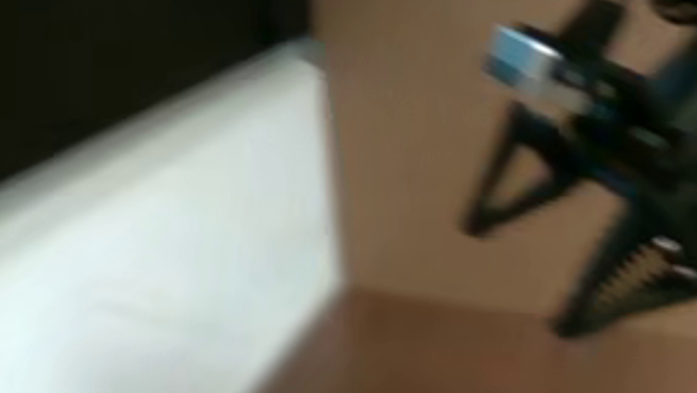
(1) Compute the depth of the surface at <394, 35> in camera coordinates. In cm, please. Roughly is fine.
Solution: Around 104 centimeters.
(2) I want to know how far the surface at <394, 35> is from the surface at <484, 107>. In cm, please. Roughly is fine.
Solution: It's about 15 centimeters.
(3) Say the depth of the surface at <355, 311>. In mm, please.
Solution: Approximately 1177 millimeters.
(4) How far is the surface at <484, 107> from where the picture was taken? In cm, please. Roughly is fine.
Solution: The depth is 105 centimeters.
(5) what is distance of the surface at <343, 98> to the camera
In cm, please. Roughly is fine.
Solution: Somewhere near 111 centimeters.
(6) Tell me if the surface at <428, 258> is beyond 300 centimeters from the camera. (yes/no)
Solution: no
